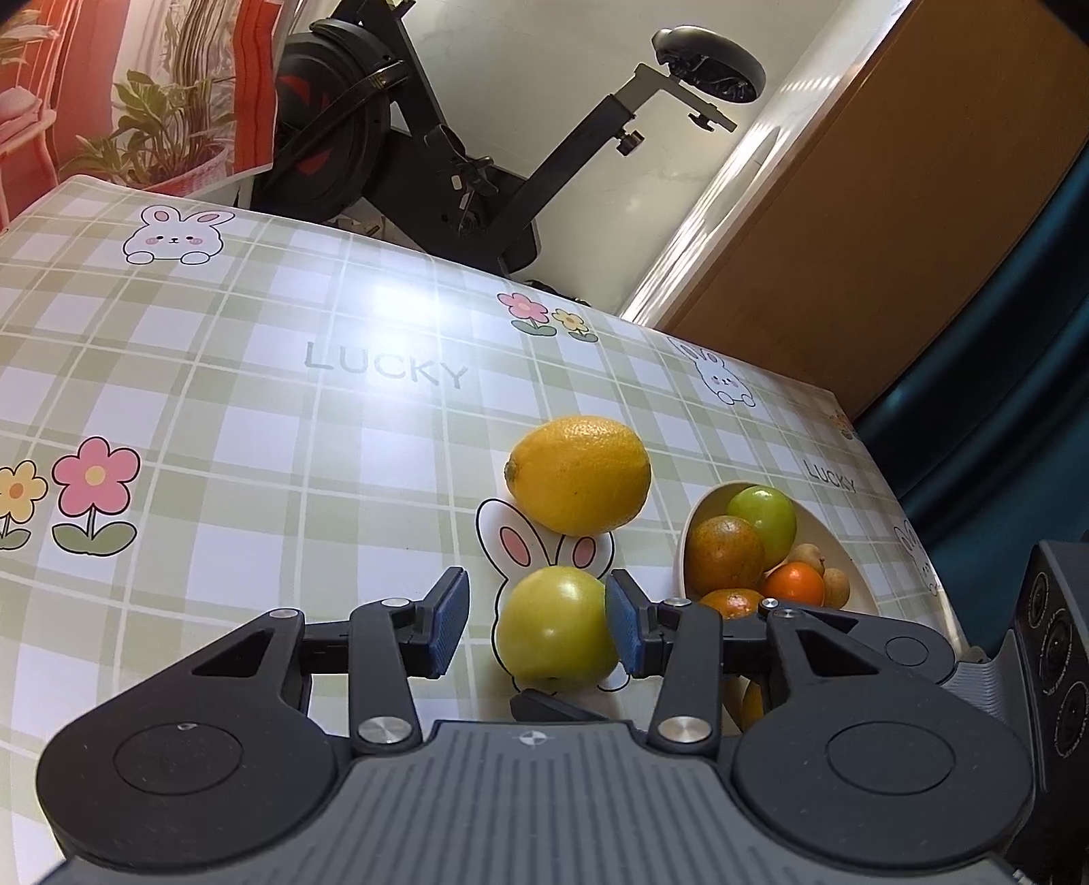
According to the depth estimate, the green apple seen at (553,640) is 0.15 m from the camera.
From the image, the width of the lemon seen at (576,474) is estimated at 0.06 m.
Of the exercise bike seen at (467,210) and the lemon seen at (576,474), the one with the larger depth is the exercise bike.
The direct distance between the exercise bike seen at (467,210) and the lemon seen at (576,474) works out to 0.85 m.
